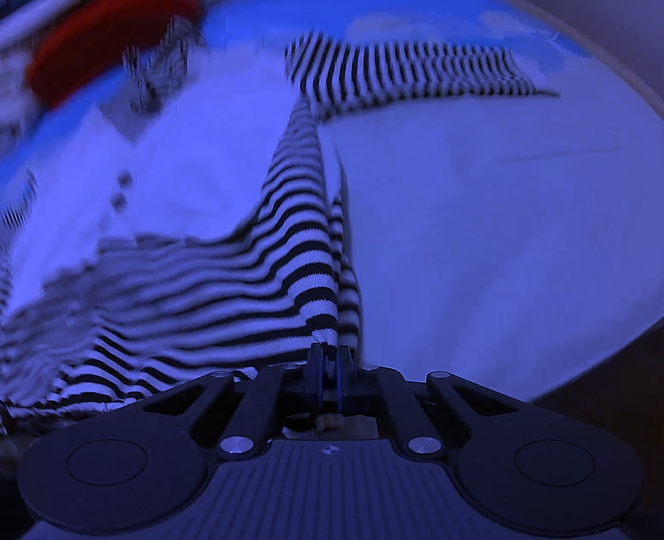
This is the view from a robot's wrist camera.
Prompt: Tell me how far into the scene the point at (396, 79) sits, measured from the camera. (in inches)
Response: It's about 13.5 inches away.

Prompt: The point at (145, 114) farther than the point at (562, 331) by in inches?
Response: Depth difference is 8.6 inches.

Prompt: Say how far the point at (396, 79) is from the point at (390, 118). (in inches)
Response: Approximately 2.7 inches.

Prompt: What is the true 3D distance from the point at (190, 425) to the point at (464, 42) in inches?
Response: The distance is about 25.1 inches.

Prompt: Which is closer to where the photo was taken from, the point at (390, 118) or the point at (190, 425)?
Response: That's the point at (190, 425).

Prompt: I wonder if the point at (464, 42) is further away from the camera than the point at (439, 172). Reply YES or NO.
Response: YES

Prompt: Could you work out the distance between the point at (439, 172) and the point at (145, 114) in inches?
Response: Somewhere around 17.9 inches.

